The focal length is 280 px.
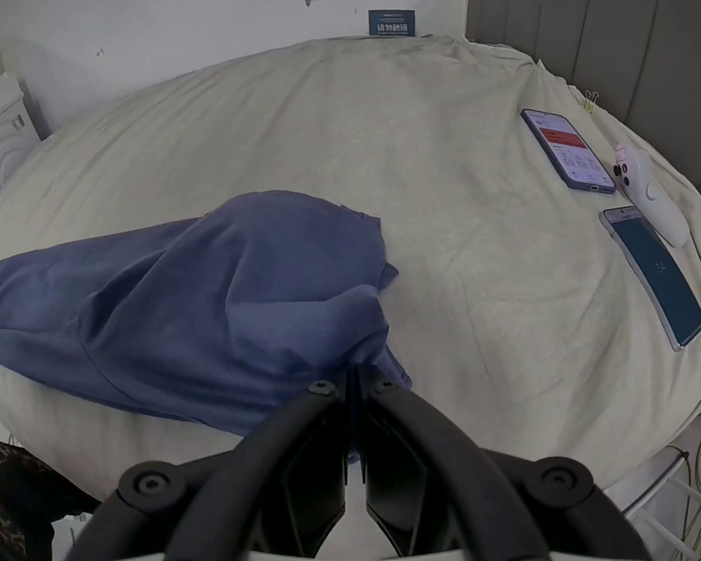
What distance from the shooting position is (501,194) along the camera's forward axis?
0.720 ft

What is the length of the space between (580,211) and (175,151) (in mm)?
489

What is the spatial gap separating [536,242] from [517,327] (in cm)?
7.8

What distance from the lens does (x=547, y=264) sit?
0.584 ft

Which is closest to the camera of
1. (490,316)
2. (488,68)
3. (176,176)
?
(490,316)

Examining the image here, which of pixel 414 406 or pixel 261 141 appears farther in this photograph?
pixel 261 141

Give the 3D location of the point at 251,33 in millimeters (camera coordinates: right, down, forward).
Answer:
(-384, -902, 730)

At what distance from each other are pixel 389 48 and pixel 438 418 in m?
0.799

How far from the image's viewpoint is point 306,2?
0.654m

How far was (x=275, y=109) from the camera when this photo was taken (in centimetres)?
35.2

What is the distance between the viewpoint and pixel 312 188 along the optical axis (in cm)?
24.2

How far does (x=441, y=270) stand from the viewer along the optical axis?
18.7cm

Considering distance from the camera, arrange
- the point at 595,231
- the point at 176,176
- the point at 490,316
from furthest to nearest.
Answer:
the point at 176,176 > the point at 595,231 > the point at 490,316

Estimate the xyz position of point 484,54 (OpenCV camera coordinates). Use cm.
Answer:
(32.2, -52.6, 46.8)

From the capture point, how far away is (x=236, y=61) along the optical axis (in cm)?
68.4

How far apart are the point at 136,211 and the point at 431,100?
398 millimetres

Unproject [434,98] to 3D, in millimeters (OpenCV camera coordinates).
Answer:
(118, -250, 324)

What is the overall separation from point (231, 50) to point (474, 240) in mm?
1161

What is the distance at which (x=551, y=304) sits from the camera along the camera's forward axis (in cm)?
16.2

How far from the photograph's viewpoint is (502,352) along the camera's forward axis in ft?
0.499

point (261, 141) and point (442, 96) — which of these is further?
point (442, 96)

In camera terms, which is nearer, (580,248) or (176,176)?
(580,248)

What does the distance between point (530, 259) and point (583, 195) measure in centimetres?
12.5
